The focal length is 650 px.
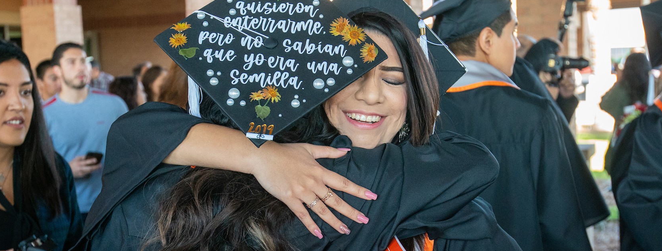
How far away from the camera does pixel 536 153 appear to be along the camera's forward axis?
2766mm

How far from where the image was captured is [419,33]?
1.75m

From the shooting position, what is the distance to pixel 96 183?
4041 mm

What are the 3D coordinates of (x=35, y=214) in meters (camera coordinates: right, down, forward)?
(-1.13, 0.34, 2.46)

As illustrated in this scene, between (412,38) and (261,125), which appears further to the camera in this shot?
(412,38)

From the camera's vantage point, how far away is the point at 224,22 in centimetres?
141

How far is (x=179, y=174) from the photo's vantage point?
1.50 metres

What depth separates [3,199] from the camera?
2361 millimetres

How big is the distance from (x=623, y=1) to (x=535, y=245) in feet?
70.3

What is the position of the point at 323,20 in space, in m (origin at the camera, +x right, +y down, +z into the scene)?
(-0.02, -0.22, 1.40)

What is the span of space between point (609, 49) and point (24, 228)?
27.0 meters

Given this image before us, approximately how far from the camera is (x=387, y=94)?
61.4 inches

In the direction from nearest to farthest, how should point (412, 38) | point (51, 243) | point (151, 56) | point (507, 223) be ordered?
point (412, 38) < point (51, 243) < point (507, 223) < point (151, 56)

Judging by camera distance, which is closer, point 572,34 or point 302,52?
point 302,52

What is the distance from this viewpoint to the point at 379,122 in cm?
158

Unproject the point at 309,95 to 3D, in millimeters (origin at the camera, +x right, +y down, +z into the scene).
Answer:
(-45, -60, 1332)

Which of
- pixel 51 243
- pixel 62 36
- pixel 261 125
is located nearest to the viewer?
pixel 261 125

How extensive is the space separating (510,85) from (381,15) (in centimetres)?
146

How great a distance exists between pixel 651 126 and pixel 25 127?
2442mm

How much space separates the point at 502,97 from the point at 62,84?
3162 mm

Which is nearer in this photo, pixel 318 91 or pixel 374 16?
pixel 318 91

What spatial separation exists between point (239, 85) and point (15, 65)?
1499 millimetres

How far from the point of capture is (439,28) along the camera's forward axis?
10.3 feet
